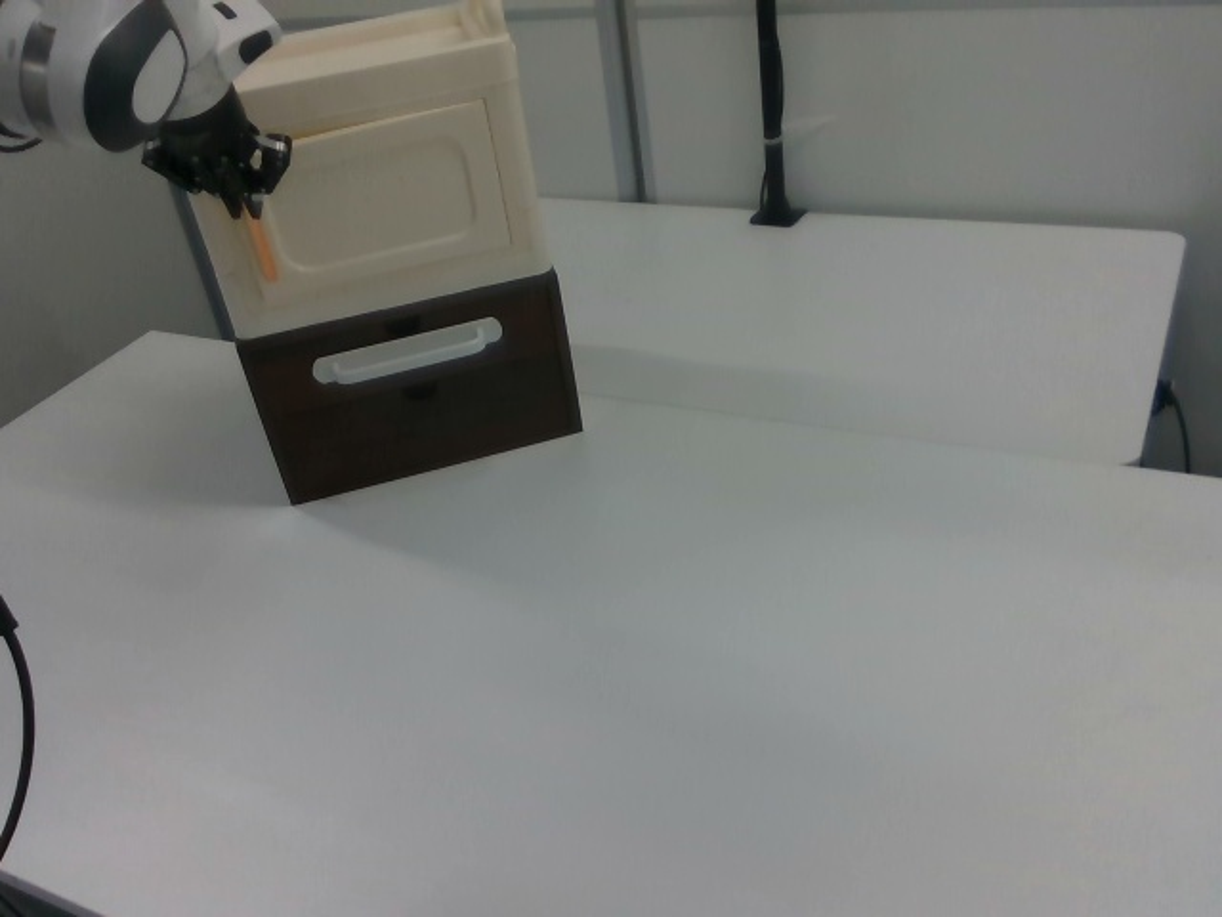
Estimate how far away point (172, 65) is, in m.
0.830
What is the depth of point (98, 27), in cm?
78.1
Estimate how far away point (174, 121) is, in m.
0.948
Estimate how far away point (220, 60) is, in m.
0.915
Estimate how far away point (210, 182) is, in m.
1.051
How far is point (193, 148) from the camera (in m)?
0.973
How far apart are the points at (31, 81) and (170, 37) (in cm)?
9.9
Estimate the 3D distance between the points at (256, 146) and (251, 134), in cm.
1.1
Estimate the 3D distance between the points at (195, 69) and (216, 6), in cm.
7.5
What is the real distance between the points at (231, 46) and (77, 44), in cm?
16.2
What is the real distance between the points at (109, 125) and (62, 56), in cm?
5.1
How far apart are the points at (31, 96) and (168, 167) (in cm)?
25.4
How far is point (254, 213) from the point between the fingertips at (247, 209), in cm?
1.9
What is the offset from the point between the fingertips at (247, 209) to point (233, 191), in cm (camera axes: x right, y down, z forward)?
-0.6, -1.2, -2.1
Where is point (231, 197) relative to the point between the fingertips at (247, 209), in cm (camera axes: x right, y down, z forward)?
-0.6, -0.5, -2.7
